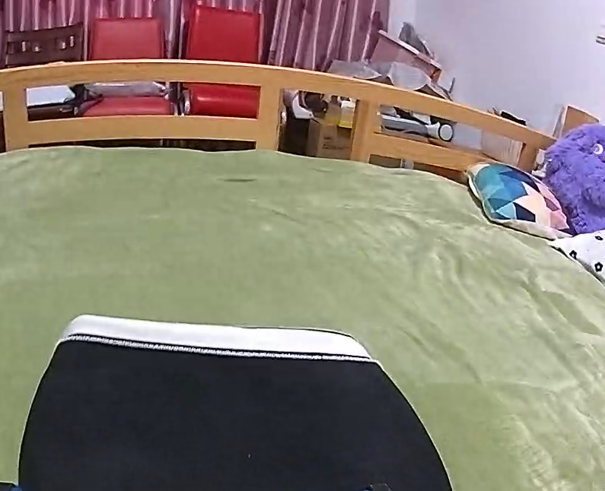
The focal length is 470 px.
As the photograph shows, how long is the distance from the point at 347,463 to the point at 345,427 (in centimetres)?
3.6

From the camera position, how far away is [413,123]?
2.372 metres

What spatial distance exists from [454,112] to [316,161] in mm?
491

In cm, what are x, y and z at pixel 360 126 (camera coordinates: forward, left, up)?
(131.1, -17.4, 34.3)

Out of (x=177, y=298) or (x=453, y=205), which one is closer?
(x=177, y=298)

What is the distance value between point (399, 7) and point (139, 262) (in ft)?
8.524

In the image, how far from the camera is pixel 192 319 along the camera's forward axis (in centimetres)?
54.7

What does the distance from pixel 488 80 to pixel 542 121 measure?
0.443 m

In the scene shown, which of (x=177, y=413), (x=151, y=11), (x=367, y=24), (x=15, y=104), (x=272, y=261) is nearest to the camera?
(x=177, y=413)

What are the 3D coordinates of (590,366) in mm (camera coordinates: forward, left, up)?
(652, -486, -156)

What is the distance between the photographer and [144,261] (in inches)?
26.00

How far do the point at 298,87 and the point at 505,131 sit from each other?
71.9 cm

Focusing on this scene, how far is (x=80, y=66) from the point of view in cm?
101.2

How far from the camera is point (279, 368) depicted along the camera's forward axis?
1.323ft

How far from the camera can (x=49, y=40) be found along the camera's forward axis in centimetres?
198.0

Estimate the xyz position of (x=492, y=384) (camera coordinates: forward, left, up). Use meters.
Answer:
(0.551, -0.251, -0.159)

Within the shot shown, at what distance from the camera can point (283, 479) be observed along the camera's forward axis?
11.90 inches

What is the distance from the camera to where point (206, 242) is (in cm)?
75.0

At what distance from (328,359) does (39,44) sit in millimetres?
2320

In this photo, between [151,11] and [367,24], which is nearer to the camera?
[151,11]

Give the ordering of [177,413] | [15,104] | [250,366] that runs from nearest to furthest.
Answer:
[177,413] → [250,366] → [15,104]

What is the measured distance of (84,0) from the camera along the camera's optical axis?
2010mm

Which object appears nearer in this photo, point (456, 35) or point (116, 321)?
point (116, 321)
